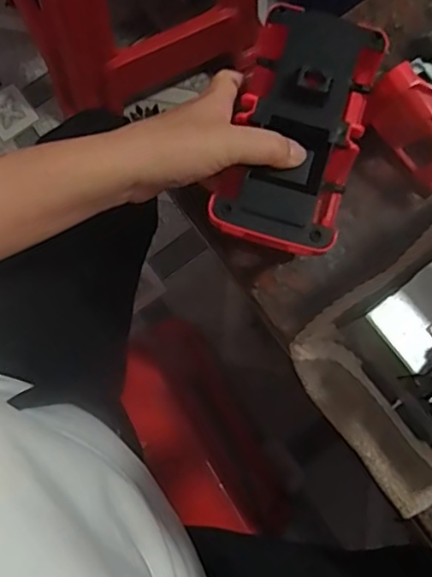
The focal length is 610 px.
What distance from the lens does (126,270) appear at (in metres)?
0.59

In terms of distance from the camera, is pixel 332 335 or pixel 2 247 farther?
pixel 332 335

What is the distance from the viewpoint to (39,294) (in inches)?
21.30

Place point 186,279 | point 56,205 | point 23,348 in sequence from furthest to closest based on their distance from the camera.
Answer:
point 186,279 > point 23,348 > point 56,205

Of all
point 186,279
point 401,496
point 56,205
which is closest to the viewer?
point 56,205

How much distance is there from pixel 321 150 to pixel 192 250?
2.492ft

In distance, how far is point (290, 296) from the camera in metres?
0.45

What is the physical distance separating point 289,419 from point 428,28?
2.511ft

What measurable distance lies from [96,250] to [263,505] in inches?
21.21

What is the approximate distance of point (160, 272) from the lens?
112.6 centimetres

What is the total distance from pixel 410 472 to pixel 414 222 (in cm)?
17.9

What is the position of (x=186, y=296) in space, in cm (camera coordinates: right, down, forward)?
(-5.4, 1.5, 112.3)

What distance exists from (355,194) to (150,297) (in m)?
0.70

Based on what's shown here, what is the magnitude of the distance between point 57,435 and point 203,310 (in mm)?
827

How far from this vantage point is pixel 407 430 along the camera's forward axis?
42.4cm

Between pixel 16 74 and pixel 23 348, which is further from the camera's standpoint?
pixel 16 74

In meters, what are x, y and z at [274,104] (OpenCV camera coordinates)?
(0.036, -0.114, 0.377)

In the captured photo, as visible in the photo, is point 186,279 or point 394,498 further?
point 186,279

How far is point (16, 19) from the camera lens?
1216 millimetres

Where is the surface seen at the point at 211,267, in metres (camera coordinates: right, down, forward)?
(-0.008, -0.039, 1.127)

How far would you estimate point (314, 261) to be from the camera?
0.46m

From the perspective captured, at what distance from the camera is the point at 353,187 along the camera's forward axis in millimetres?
465

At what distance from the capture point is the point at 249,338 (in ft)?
3.56
